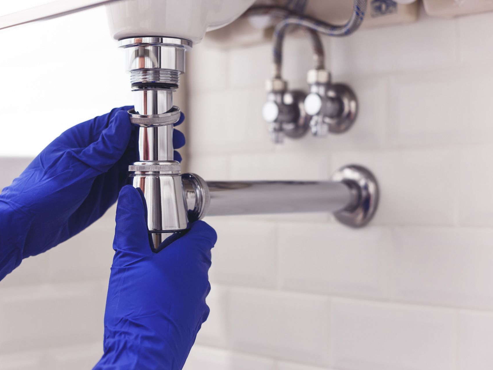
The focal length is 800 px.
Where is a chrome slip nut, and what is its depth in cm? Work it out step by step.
Position in the image: (155, 118)
Edge pixels: (129, 120), (180, 116)
Size in pixels = sqrt((180 - 129)**2 + (120 - 116)**2) = 51 px
Real size ~ 4.4 cm
Distance from the camera = focal length * real size / size in pixels = 800 * 4.4 / 51 = 69.0 cm
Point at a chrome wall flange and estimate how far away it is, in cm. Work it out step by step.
Position in the image: (363, 196)
Edge pixels: (356, 164), (360, 227)
Size in pixels = sqrt((360 - 356)**2 + (227 - 164)**2) = 63 px
Real size ~ 6.9 cm
Distance from the camera = focal length * real size / size in pixels = 800 * 6.9 / 63 = 87.6 cm
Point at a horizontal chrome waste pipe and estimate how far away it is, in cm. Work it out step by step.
Position in the image: (287, 196)
Edge pixels: (185, 196), (378, 196)
Size in pixels = 378 - 185 = 193 px
Real size ~ 18.4 cm
Distance from the camera = focal length * real size / size in pixels = 800 * 18.4 / 193 = 76.3 cm
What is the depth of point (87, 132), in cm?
79.2
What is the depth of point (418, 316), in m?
0.854
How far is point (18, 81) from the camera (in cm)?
98.8
